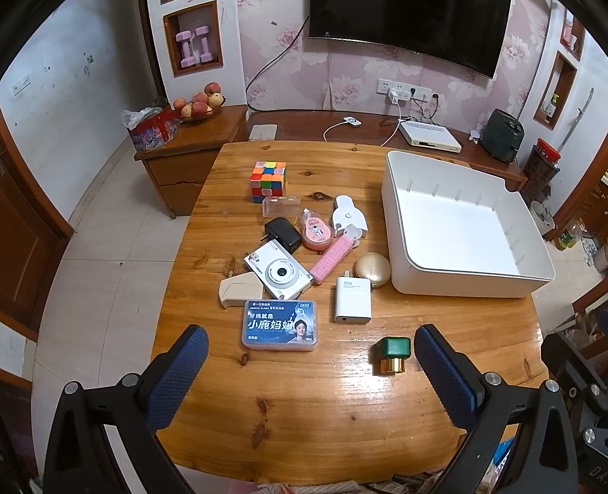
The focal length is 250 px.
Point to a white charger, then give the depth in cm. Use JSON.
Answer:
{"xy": [352, 300], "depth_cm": 30.0}

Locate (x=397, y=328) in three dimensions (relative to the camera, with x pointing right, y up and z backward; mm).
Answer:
(125, -110, -303)

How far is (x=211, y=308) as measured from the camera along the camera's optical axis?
317mm

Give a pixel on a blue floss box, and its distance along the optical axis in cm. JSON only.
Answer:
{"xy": [280, 325], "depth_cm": 27.5}

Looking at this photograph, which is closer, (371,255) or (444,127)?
(371,255)

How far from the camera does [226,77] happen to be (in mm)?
987

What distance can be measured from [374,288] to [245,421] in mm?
249

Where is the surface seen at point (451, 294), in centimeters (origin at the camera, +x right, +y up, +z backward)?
(21.8, -6.9, -31.5)

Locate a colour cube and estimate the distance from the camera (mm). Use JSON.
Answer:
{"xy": [269, 179], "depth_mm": 387}

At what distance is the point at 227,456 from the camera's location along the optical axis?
0.669ft

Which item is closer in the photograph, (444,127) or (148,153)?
(148,153)

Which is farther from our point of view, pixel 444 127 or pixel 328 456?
pixel 444 127

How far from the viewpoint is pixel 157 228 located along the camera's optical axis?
125.0 cm

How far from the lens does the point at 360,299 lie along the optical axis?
30.1 cm

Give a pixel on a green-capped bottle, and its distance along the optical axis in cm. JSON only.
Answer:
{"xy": [392, 354], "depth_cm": 24.9}

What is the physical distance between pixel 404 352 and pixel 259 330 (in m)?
0.171

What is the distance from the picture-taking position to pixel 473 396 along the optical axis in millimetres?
53

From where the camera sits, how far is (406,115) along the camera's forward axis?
1.242 m

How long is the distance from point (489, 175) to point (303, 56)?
109.9 cm

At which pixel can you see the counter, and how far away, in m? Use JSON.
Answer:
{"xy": [308, 421], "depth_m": 0.236}

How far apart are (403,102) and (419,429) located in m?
1.492

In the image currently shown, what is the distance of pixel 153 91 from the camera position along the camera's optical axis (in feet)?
6.310
